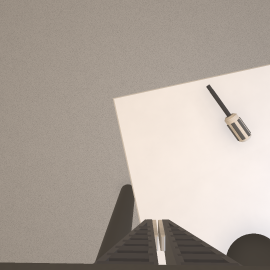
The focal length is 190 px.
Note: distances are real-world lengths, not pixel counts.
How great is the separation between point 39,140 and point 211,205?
1.128 metres

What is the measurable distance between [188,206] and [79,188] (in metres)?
0.994

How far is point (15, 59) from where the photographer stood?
3.865 ft

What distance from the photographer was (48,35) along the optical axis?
117.0cm

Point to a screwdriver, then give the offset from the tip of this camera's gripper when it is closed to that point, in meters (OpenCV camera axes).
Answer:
(232, 120), offset (0.133, -0.068, 0.179)

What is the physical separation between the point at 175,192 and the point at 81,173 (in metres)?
0.965

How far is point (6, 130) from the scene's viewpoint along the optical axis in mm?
1185

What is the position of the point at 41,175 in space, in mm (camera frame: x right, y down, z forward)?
(-569, 246, 1180)

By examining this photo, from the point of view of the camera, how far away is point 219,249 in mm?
300

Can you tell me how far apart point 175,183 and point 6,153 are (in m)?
1.223

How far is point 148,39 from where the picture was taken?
3.774ft

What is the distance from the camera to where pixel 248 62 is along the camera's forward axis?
44.56 inches

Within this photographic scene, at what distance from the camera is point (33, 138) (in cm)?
118.0

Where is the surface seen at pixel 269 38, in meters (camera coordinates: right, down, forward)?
(0.813, -0.579, 1.126)

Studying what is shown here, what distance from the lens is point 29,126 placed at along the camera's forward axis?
3.870 ft
